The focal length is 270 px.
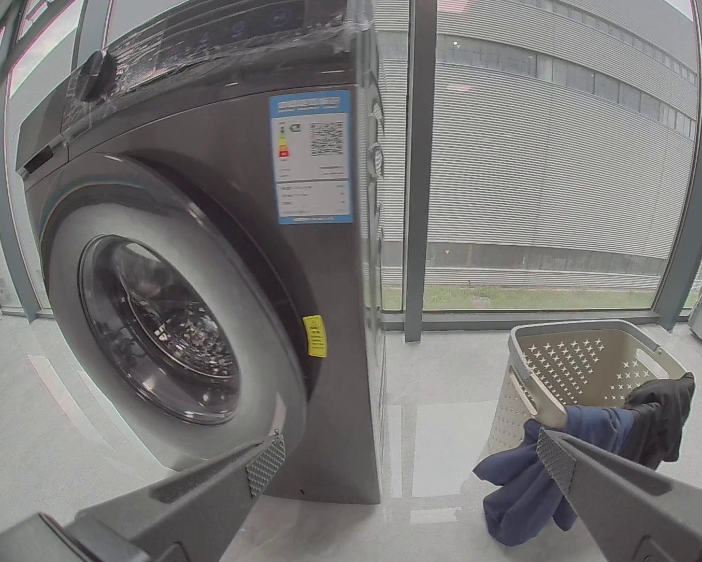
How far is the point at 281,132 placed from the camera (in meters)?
0.21

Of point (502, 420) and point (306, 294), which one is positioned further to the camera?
point (502, 420)

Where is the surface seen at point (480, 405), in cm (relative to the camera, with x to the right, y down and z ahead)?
(38.6, 38.3, 71.1)

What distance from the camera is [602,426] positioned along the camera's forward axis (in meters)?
0.24

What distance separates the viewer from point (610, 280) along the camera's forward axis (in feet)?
3.16

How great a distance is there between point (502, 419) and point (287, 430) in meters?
0.47

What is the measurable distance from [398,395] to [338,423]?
1.630ft

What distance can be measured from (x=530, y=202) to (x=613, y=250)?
54.5cm

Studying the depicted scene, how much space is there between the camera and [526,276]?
3.389 ft

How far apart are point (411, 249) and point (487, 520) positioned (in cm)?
79.9

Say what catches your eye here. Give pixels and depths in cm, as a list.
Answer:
- yellow sticker [316, 334]: 29.1 cm
- blue-edged label [310, 156]: 21.8 cm

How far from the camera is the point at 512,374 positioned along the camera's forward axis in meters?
0.44

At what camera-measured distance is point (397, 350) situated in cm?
100.5

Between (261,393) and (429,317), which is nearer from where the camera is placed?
(261,393)

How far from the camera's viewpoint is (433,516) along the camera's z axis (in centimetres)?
44.1

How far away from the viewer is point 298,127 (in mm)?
209

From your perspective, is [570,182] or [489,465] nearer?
[489,465]

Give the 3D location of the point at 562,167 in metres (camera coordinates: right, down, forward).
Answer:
(0.816, -0.480, 0.826)
